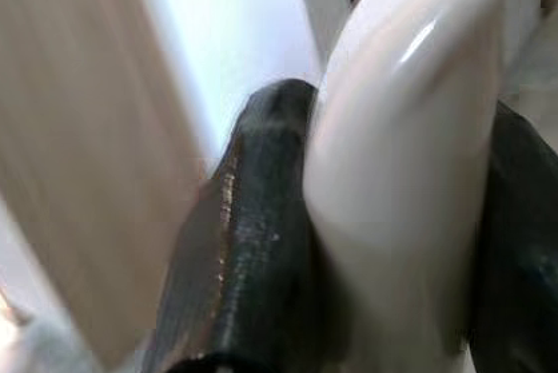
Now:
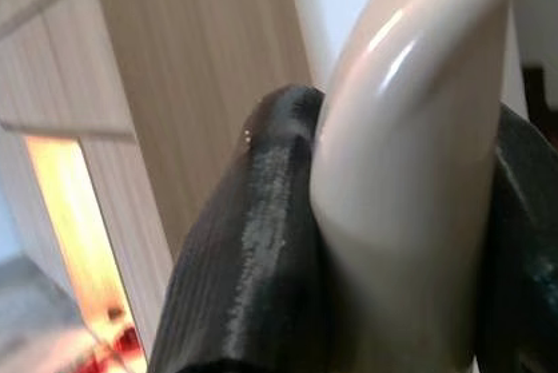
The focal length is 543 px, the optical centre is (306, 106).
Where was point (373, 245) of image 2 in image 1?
moved
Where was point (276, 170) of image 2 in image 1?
on the gripper
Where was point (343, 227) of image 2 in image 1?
moved
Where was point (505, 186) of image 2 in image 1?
on the gripper
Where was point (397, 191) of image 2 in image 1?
moved
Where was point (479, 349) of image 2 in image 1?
on the gripper
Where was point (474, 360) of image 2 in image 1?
on the gripper
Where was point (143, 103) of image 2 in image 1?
out of view
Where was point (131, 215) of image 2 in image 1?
out of view
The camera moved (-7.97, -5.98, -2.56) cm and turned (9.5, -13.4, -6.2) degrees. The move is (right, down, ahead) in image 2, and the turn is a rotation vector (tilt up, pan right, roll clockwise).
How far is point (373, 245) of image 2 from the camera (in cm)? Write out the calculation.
Same point in image 1: it moved, so can't triangulate
Depth by eye ≈ 5.9 cm
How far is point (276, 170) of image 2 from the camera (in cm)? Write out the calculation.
Same point in image 1: it moves with the camera, so can't triangulate
Depth by eye ≈ 6.3 cm
